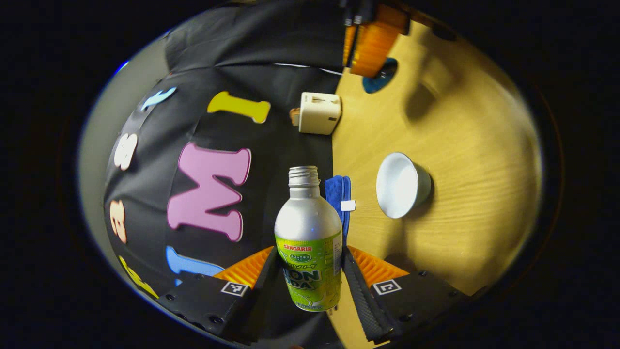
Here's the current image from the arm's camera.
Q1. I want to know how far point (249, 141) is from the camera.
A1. ~58.2 cm

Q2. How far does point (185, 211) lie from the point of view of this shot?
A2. ~41.0 cm

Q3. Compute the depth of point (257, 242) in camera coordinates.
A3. ~44.7 cm

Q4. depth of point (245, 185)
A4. ~51.2 cm

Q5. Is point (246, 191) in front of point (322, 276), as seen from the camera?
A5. No

